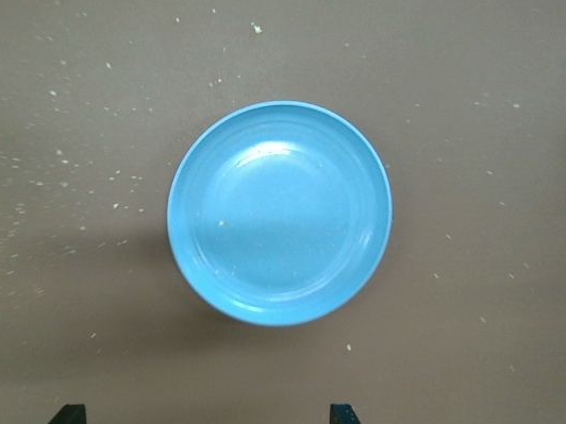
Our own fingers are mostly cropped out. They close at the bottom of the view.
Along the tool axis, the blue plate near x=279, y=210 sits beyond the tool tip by 8.7 inches.
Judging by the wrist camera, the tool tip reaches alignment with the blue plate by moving up.
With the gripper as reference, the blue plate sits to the right.
